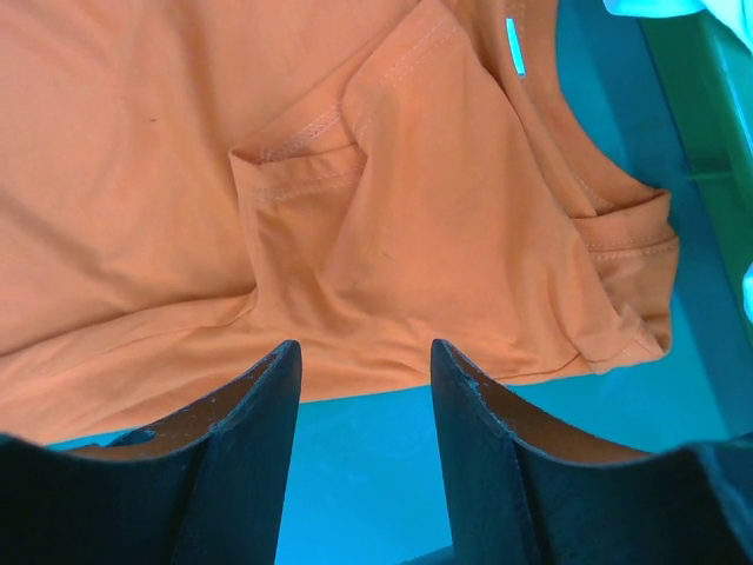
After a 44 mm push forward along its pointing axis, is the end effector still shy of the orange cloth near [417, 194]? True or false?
true

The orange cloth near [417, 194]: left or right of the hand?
right

